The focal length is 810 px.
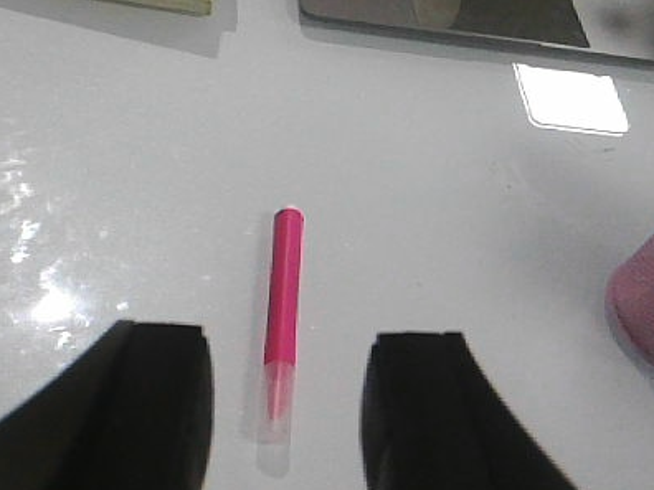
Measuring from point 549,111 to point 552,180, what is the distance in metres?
0.06

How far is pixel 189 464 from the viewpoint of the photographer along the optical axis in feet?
0.30

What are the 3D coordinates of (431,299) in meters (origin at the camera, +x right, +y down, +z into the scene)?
(0.058, 0.030, 0.450)

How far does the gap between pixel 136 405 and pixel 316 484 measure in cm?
29.3

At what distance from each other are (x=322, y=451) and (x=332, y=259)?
4.27 inches

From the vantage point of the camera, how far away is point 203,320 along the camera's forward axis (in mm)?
409

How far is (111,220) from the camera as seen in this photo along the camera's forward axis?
42.8cm

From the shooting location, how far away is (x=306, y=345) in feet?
1.36

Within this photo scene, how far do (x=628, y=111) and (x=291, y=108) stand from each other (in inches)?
9.88

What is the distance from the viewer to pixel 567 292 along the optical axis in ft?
1.56

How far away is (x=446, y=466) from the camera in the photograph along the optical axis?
3.50 inches

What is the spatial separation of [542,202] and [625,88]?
0.496ft

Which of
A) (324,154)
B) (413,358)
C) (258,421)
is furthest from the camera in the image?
(324,154)

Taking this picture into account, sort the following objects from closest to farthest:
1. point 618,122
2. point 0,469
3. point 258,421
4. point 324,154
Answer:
point 0,469 → point 258,421 → point 324,154 → point 618,122

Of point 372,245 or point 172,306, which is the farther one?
point 372,245

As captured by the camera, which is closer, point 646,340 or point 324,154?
point 646,340

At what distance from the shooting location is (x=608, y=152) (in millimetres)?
555

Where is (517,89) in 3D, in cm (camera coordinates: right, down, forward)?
(13.4, -10.9, 57.0)

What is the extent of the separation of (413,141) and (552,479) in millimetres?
440

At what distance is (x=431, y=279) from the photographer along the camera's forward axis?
1.503 ft

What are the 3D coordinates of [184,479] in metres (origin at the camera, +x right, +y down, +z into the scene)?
(-0.015, 0.025, 0.087)

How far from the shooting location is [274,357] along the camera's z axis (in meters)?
0.39

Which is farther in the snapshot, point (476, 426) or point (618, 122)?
point (618, 122)
